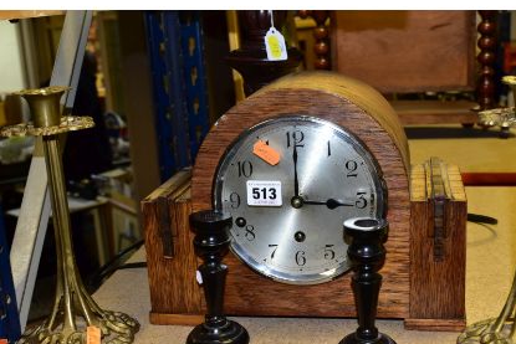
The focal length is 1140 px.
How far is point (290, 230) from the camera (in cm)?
108.8
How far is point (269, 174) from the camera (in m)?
1.074
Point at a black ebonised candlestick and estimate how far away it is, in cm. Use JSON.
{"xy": [367, 298], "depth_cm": 102.5}
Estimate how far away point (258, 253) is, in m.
1.099
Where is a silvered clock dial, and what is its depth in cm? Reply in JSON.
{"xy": [297, 196], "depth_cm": 107.4}
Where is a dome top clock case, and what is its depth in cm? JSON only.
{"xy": [308, 206], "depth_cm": 107.7}
